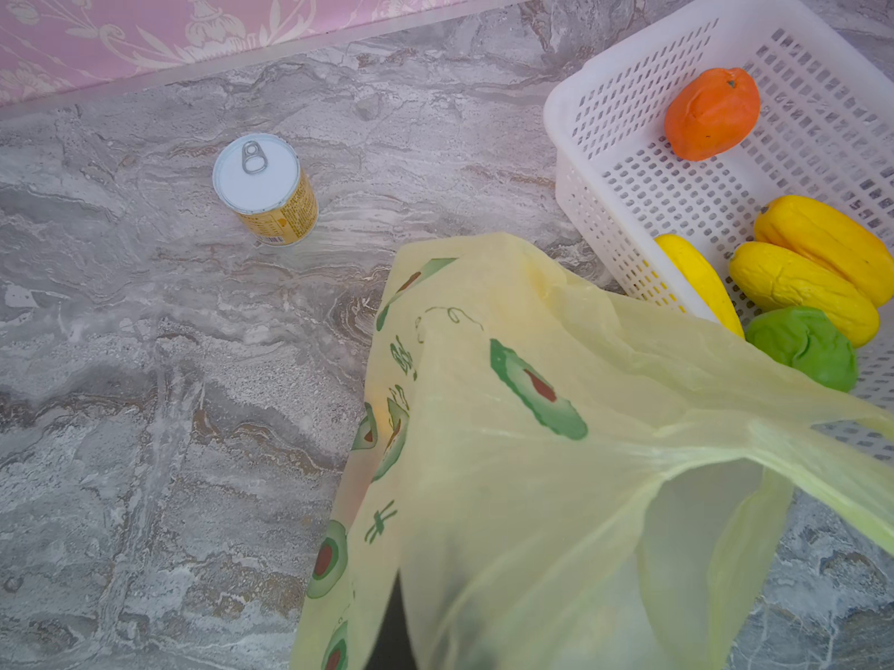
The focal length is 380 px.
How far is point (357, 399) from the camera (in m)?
0.342
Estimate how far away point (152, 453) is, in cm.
32.7
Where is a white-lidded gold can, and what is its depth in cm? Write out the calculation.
Position in the image: (259, 177)
Edge pixels: (239, 216), (298, 160)
Size in pixels = sqrt((298 - 239)**2 + (216 - 160)**2) = 81 px
Real size ~ 6.9 cm
Depth = focal length * real size / size in pixels = 380 * 6.9 / 81 = 32.4 cm
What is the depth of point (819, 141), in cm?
35.1
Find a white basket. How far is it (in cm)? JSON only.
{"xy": [844, 143], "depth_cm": 33.2}
